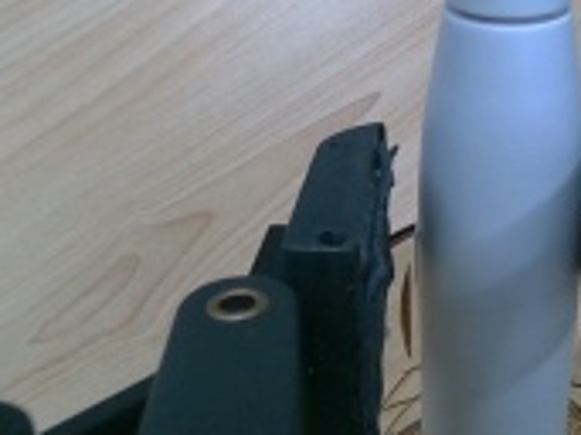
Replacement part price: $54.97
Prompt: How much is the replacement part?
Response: $54.97

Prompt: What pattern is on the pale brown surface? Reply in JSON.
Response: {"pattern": "wood grain"}

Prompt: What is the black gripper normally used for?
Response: Grasping and holding objects

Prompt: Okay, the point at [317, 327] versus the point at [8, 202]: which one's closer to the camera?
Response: the point at [317, 327]

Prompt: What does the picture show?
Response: Black gripper parts are next to a smooth, pale tapered object over a light wood-grain surface.

